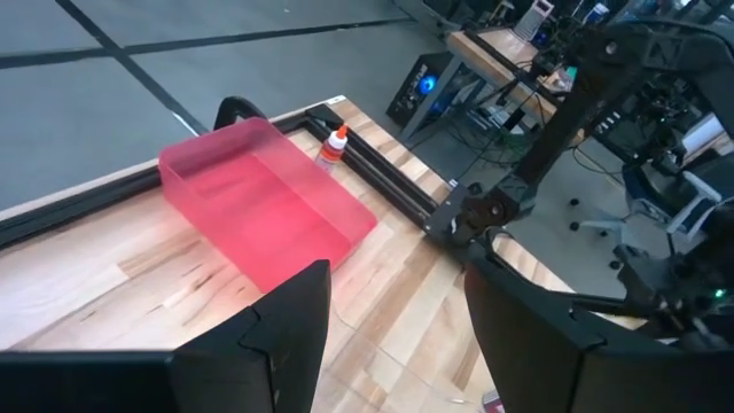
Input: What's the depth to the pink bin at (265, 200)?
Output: 568mm
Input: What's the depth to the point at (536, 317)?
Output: 70mm
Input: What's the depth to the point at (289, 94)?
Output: 2422mm
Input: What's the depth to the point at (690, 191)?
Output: 2487mm
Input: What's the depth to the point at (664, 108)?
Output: 1747mm
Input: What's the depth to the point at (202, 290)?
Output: 435mm
